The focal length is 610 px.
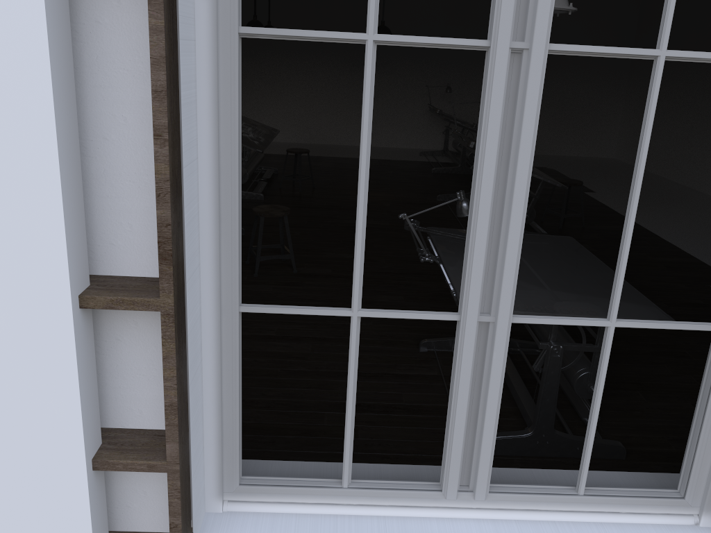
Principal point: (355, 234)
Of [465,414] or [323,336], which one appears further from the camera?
[323,336]

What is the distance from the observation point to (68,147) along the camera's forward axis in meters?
1.27

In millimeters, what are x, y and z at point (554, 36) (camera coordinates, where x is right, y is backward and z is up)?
(3860, -11932, 3843)

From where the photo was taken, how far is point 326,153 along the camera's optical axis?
11372 millimetres

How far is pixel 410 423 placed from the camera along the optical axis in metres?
3.13

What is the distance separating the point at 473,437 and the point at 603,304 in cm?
138

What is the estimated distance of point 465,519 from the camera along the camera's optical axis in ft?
5.45

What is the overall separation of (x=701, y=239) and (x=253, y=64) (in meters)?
8.46

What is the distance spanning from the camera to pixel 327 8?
38.4 feet

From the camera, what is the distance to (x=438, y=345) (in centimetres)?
392

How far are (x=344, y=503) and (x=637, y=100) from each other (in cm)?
1192

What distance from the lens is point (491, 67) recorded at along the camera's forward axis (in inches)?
52.9

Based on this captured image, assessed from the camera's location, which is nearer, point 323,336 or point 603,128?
point 323,336

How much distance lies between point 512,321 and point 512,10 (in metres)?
0.73

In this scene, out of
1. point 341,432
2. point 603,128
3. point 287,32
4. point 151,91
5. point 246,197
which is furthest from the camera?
point 603,128

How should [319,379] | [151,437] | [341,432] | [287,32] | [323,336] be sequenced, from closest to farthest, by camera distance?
1. [287,32]
2. [151,437]
3. [341,432]
4. [319,379]
5. [323,336]

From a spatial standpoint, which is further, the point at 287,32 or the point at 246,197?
the point at 246,197

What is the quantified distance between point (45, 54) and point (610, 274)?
282cm

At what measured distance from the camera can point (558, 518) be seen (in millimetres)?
1672

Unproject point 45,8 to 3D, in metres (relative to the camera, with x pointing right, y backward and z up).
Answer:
(-0.58, -1.15, 0.42)

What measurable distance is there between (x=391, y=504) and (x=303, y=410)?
1.59 m

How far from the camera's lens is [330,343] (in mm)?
3951

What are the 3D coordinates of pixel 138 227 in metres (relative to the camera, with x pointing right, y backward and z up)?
(-0.51, -1.45, 0.02)
